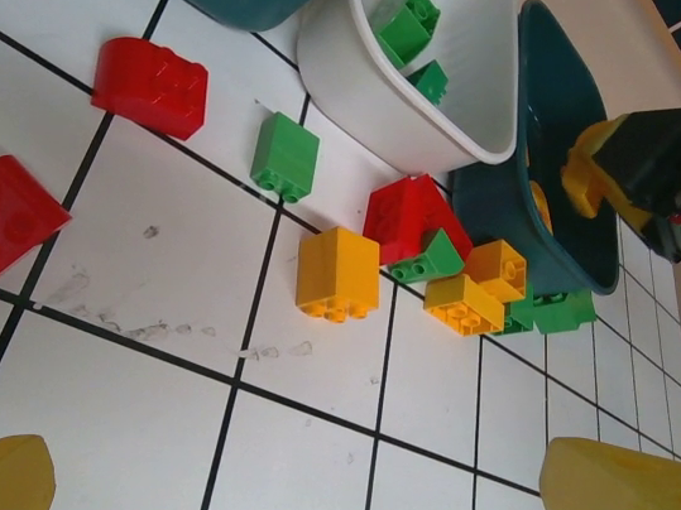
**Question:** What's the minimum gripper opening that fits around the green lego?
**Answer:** 3.4 centimeters.

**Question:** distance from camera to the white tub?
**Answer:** 27.9 centimeters.

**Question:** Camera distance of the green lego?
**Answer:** 27.0 centimeters.

